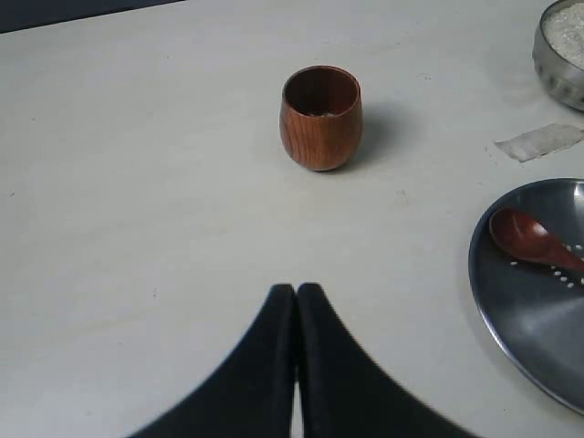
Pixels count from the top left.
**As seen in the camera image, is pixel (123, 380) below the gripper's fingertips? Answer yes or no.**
Yes.

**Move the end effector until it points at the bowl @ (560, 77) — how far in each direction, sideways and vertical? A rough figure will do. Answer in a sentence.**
To line the gripper up with the bowl @ (560, 77), it should move 26 cm right and 3 cm up.

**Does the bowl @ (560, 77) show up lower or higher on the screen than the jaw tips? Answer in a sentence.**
In the picture, the bowl @ (560, 77) appears higher than the jaw tips.

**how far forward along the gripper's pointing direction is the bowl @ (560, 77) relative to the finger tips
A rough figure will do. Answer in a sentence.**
Only counting the approach direction, the bowl @ (560, 77) is forward of the fingertip plane by 35 cm.

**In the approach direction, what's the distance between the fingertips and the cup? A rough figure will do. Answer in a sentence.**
Along the tool axis, the cup sits beyond the tool tip by 27 cm.

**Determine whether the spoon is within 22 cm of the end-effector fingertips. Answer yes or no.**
no

